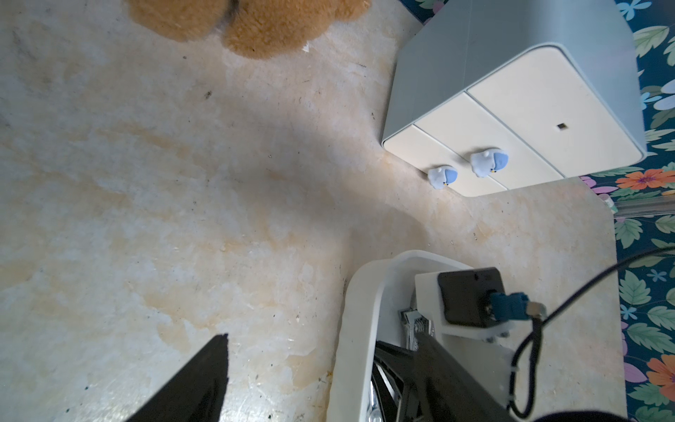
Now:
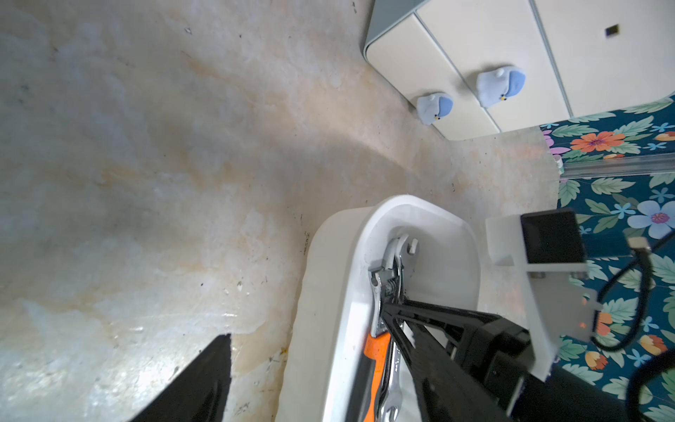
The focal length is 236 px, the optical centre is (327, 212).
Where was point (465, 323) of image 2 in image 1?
moved
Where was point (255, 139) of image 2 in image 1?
[307, 215]
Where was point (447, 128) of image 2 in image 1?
[459, 189]
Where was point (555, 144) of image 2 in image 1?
[597, 183]
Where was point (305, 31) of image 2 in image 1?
[339, 140]
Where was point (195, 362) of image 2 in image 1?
on the gripper
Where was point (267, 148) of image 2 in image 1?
[315, 220]
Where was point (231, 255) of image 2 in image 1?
[292, 295]
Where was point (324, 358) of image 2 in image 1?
[358, 372]
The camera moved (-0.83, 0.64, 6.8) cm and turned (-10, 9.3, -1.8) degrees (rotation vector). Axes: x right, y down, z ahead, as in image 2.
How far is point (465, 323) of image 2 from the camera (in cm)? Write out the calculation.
Match in image 1: it moved, so can't triangulate
Depth ~ 15.7 cm
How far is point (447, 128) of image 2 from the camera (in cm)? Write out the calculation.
Match in image 1: (459, 189)
Lens distortion: small
Without the rotation = (459, 189) rotated by (10, -9.3, 1.8) degrees = (417, 153)
Parallax in x = 417 - 447 = -30 px
Pixels from centre = 417 - 327 = 90 px
Depth = (focal length * move right - pixels from centre * move ahead) / parallax = (236 * (-0.83) - 90 * 6.8) / (-30) = (-195.88 - 612) / (-30) = -807.88 / (-30) = 26.9 cm
